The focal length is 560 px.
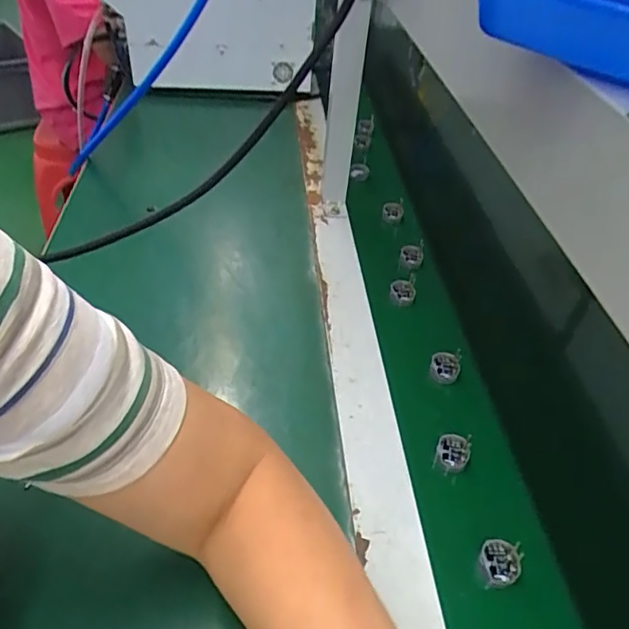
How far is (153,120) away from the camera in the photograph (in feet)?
3.266

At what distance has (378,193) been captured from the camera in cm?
79.4

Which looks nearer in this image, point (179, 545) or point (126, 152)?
point (179, 545)

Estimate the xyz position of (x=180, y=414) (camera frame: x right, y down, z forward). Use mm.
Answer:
(-68, 51, 284)

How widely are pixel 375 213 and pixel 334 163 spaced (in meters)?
0.086

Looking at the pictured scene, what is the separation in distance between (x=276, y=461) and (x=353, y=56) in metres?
0.452

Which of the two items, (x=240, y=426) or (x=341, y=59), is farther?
(x=341, y=59)

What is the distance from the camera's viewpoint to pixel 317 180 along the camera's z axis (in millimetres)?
766

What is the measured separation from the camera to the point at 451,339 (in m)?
0.578

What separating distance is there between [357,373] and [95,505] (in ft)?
0.864

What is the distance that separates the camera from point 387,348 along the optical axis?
61.0cm

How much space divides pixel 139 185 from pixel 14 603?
80.8 cm

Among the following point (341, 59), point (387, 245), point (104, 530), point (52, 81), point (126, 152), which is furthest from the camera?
point (52, 81)

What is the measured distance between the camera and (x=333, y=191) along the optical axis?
2.490 ft

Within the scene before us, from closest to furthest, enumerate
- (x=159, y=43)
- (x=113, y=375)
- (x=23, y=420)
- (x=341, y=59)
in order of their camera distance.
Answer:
(x=23, y=420) → (x=113, y=375) → (x=341, y=59) → (x=159, y=43)

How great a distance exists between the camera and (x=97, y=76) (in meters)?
1.125

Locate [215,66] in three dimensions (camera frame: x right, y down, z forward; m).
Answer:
(-0.169, -0.423, 0.950)

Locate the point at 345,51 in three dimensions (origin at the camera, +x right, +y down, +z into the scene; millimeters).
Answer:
(33, -281, 594)

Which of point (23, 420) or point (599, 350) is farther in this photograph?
point (599, 350)

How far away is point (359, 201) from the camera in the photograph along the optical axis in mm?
773

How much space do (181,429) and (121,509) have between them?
5.6 centimetres

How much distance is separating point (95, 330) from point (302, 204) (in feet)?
1.608

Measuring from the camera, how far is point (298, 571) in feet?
0.882
